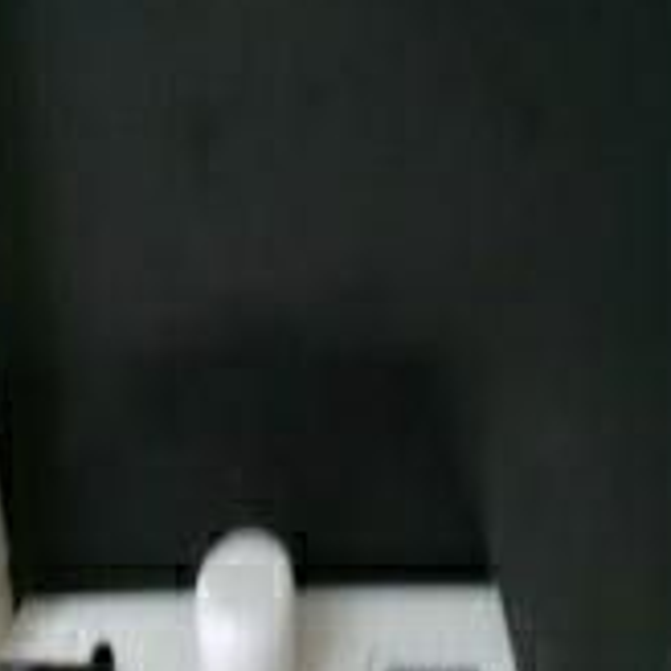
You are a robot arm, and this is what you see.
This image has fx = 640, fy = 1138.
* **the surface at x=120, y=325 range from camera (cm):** 14.2
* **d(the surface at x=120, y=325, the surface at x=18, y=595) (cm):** 4.8
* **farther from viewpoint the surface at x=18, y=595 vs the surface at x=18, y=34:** surface at x=18, y=595
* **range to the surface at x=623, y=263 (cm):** 13.9
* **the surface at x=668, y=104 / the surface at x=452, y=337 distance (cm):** 5.1
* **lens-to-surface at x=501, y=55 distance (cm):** 13.0
